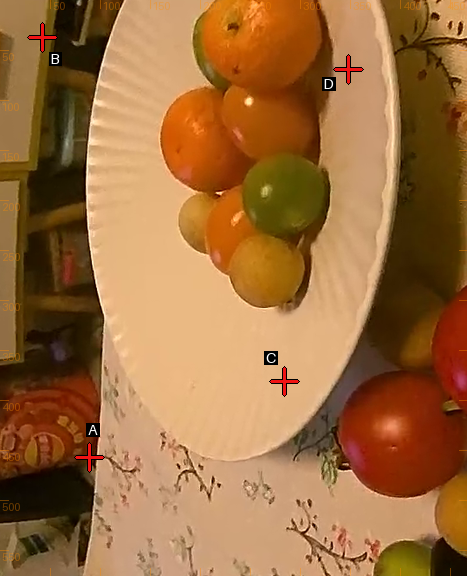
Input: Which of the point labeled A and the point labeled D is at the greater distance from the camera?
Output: That would be the point labeled A.
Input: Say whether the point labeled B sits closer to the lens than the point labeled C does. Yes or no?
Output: no
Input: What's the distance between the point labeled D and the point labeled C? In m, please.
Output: My estimate is 0.100 m.
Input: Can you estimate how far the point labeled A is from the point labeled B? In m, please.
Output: They're about 0.929 m apart.
